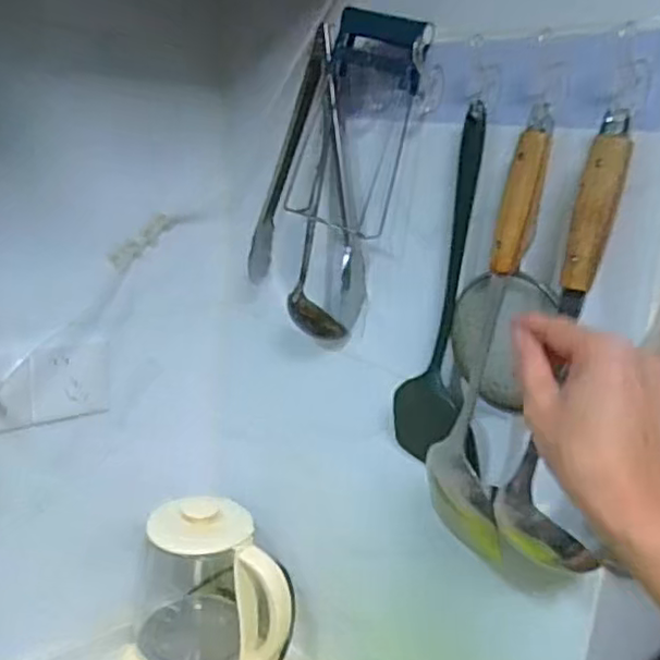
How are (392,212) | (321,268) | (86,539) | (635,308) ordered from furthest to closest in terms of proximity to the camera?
1. (86,539)
2. (321,268)
3. (392,212)
4. (635,308)

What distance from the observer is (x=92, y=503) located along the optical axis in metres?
0.821

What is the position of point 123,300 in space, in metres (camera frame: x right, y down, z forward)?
(-0.234, -0.034, 0.776)

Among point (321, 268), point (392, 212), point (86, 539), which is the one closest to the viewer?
point (392, 212)

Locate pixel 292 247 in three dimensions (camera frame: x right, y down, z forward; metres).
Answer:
(-0.042, -0.092, 0.767)

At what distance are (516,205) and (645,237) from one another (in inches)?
3.53

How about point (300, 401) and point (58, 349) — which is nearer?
point (58, 349)

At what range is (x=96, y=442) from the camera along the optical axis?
0.807 metres

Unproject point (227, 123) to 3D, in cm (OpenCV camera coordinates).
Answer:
(-11.9, -23.9, 79.2)

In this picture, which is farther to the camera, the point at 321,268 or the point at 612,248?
the point at 321,268

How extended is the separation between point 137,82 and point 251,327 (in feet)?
1.034

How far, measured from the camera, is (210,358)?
867 millimetres

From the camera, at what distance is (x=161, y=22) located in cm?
71.2

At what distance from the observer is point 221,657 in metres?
0.843

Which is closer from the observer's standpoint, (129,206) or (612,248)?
(612,248)

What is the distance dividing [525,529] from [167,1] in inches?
24.11

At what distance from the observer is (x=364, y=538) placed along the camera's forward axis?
33.96 inches

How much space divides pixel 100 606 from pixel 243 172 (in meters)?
0.556

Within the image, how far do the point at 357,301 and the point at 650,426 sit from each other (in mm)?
398

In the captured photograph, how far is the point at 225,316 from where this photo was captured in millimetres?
860

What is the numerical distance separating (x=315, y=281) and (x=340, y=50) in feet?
0.746

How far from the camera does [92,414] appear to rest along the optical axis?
787 millimetres

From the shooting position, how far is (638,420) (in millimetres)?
307
